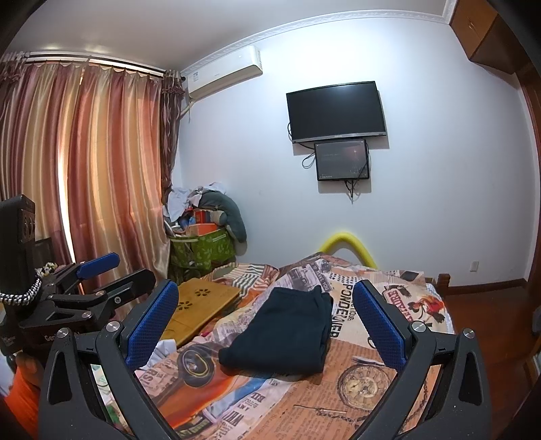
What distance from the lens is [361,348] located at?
427mm

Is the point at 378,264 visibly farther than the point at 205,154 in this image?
No

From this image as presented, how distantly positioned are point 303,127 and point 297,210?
0.67 meters

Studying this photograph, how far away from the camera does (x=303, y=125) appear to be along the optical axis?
144.1 cm

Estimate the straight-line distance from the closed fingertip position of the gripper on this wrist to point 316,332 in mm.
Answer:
357

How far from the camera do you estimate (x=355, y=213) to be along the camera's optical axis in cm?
148.5

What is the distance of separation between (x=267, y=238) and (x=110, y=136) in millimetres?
1725

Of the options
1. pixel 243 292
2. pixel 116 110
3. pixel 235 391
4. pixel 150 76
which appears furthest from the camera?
pixel 150 76

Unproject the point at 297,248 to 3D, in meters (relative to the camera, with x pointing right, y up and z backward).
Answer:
(0.274, -0.196, -1.769)

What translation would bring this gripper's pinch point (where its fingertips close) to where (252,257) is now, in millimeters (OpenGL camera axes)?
(-128, -269, -1869)

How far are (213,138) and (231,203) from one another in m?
0.72

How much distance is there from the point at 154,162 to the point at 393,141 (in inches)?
83.52

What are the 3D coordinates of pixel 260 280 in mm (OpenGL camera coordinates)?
(-24, -309, -1154)

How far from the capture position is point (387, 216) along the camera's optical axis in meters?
1.37

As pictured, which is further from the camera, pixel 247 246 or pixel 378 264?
pixel 247 246

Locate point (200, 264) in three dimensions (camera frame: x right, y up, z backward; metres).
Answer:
(-0.551, -0.327, -1.684)

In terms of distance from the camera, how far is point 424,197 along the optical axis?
3.943 feet

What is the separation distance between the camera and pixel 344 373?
1.165 feet

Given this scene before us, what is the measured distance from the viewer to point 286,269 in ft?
3.17

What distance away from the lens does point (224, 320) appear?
2.355ft

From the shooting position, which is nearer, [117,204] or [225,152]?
[117,204]

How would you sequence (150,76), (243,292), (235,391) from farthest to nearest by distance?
(150,76)
(243,292)
(235,391)

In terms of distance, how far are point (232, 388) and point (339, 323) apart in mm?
351

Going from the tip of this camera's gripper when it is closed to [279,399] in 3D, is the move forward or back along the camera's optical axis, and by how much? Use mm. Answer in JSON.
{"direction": "forward", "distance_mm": 176}

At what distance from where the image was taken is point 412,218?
4.189 feet

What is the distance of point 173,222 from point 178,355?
61.39 inches

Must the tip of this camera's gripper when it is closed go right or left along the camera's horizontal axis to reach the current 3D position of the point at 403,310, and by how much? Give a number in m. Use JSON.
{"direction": "right", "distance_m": 0.448}
